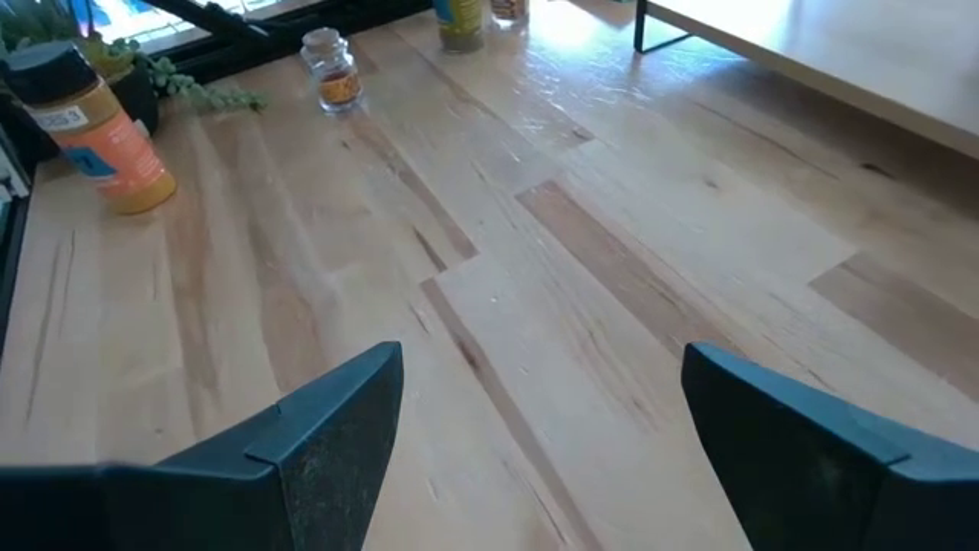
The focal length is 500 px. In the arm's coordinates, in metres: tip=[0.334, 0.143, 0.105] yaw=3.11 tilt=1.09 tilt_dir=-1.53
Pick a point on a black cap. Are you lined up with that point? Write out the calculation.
Black cap: pixel (46, 69)
Where the gripper would land if it went straight down: (563, 523)
Error right in the picture ≈ -0.294 m
Error up in the picture ≈ 0.237 m
Picture right, in the arm's axes = (cos(yaw), sin(yaw)) = (cos(3.11), sin(3.11)) = (-1.000, 0.032)
Picture up, in the arm's axes = (-sin(yaw), cos(yaw)) = (-0.032, -1.000)
Move = error right * picture right + error up * picture up = -0.294 * (-1.000, 0.032) + 0.237 * (-0.032, -1.000) = (0.286, -0.246) m
New position = tip + move = (0.334, 0.143) + (0.286, -0.246) = (0.620, -0.103) m
Distance to move = sqrt(0.286^2 + (-0.246)^2) = 0.377 m
Lined up (within 0.02 m)? 0.377 >= 0.02, so no
